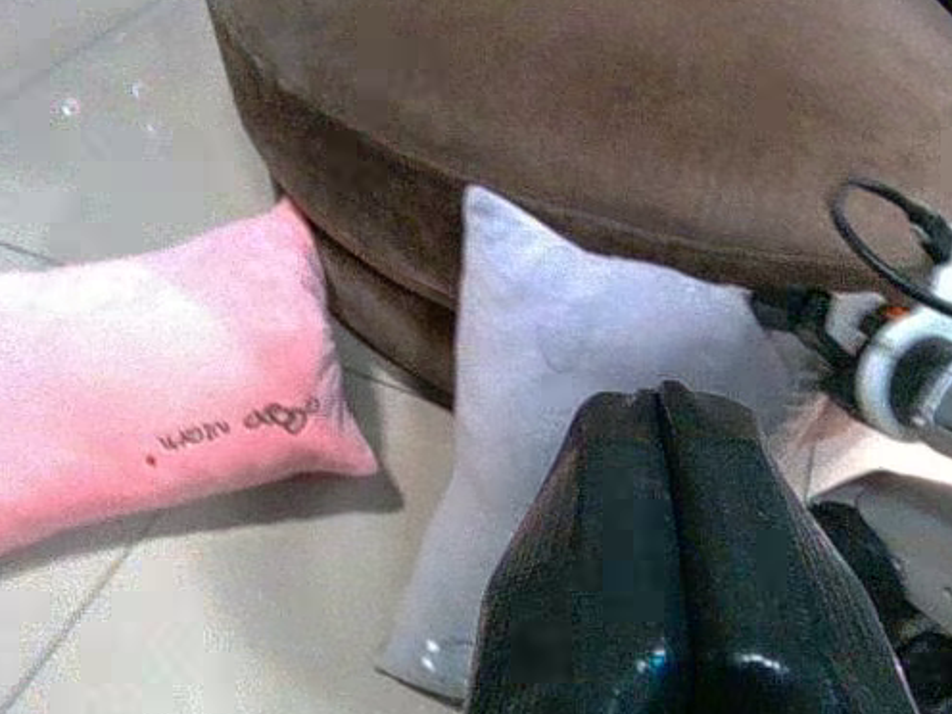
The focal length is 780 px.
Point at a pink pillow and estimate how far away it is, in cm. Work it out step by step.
Pixel: (173, 375)
Endpoints: (107, 261), (164, 506)
Apparent span = sqrt((164 - 107)^2 + (506 - 261)^2) = 252 px
True span: about 21.1 cm
Depth = focal length * true span / apparent span = 780 * 21.1 / 252 = 65.3 cm
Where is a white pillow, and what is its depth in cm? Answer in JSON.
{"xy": [561, 325], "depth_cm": 44.4}
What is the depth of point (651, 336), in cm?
43.8
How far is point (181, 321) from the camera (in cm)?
61.4
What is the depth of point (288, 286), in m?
0.641
